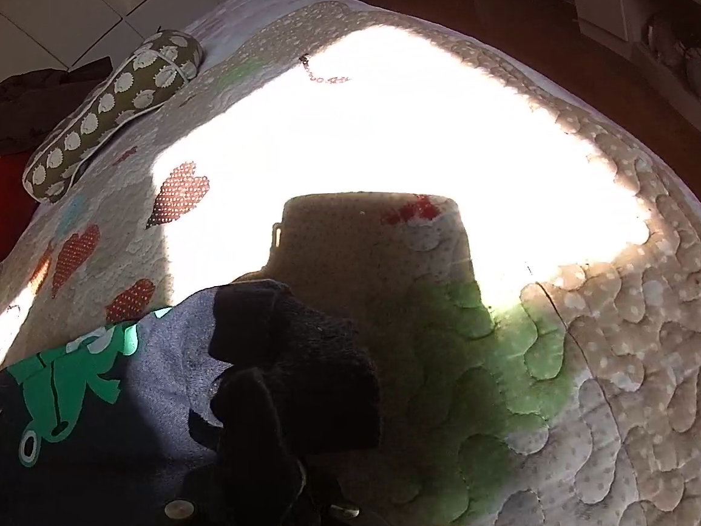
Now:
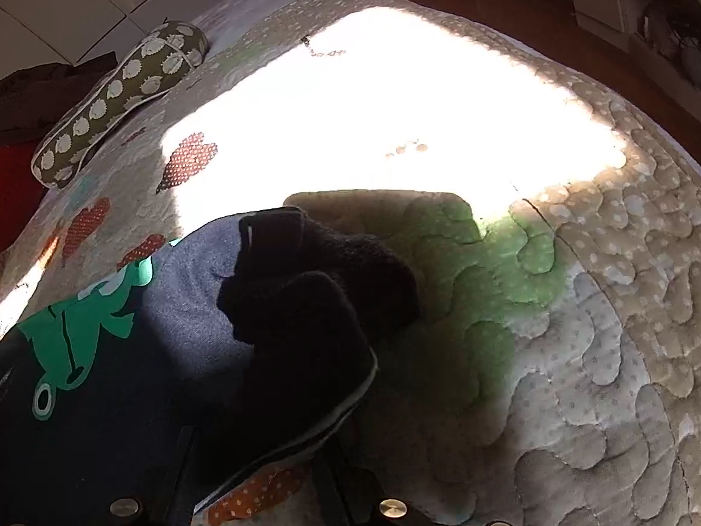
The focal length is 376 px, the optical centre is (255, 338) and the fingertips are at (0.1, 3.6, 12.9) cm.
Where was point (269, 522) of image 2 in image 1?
out of view
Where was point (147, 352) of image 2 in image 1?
[131, 423]
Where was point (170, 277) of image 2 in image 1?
[154, 356]
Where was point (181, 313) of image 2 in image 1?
[167, 394]
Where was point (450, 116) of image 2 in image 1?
[462, 170]
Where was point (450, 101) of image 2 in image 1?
[463, 150]
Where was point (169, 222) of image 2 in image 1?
[159, 267]
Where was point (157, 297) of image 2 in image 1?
[141, 377]
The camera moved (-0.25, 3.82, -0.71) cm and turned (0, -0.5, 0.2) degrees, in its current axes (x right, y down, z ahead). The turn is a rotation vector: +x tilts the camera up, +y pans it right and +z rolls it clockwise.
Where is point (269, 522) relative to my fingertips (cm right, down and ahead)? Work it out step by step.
Same point in image 1: out of view, so can't triangulate
Depth by eye ≈ 13.1 cm
Right of the camera ≈ 0.5 cm
Down from the camera ≈ 7.0 cm
Offset = (right, down, depth) − fingertips = (0.5, 7.0, 13.1) − (0.1, 3.6, 12.9) = (0.4, 3.4, 0.2) cm
Between the fingers? no
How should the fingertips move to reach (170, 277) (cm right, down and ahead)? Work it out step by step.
Same point in image 1: (154, 356)
Lens distortion: small
With the camera's turn undone = (154, 356) rotated by (0, 0.5, -0.2) degrees = (158, 356)
Parallax in y = 356 − 277 = 79 px
Pixels from centre = 356 − 338 = 18 px
Depth = (focal length × move down − pixels from centre × move ahead) ÷ parallax = (376 × 3.82 − 18 × (-0.71)) ÷ 79 = (1436.32 − (-12.78)) ÷ 79 = 1449.1 ÷ 79 = 18.3 cm
Right of the camera ≈ -4.3 cm
Down from the camera ≈ -3.1 cm
Offset = (right, down, depth) − fingertips = (-4.3, -3.1, 18.3) − (0.1, 3.6, 12.9) = (-4.4, -6.7, 5.4) cm
Between the fingers? no
